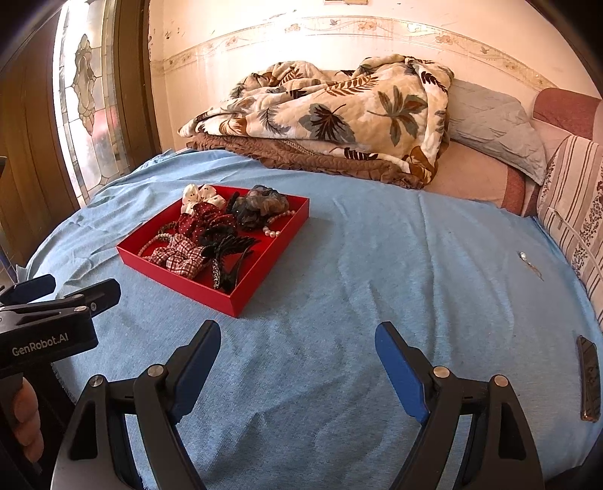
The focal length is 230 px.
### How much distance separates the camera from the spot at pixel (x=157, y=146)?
1024 mm.

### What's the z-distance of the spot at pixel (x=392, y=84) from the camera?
420 mm.

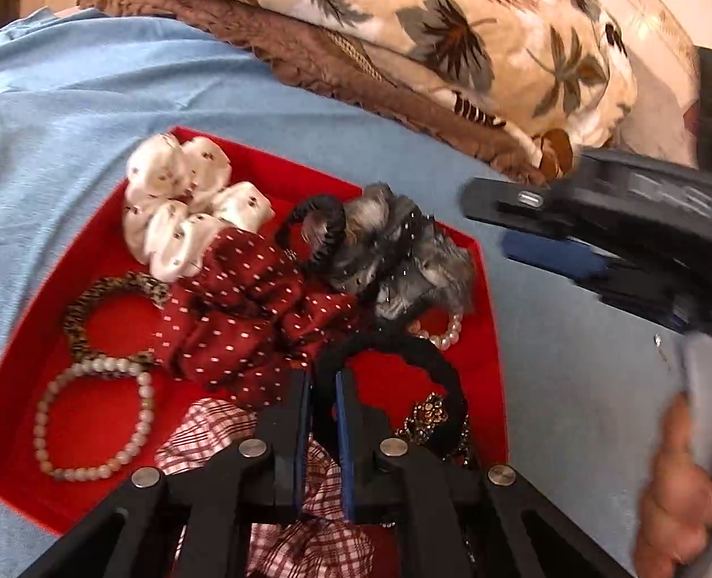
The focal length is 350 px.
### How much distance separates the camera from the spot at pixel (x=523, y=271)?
324 mm.

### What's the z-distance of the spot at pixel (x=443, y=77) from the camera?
364 mm.

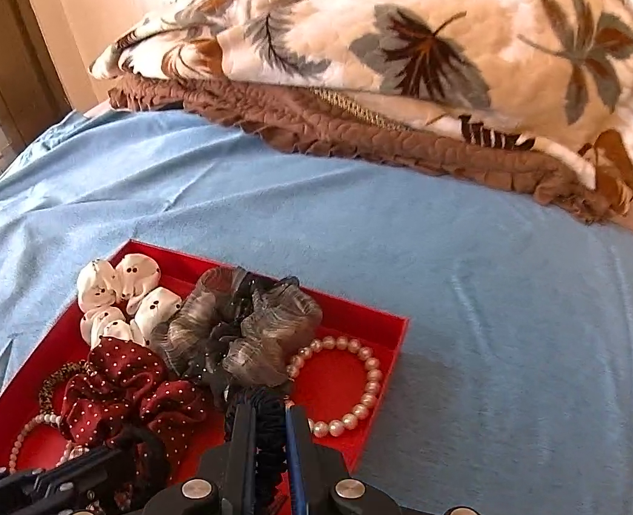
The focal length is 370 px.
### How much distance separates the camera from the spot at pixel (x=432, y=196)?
375 mm.

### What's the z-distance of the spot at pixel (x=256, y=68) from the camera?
393 mm.

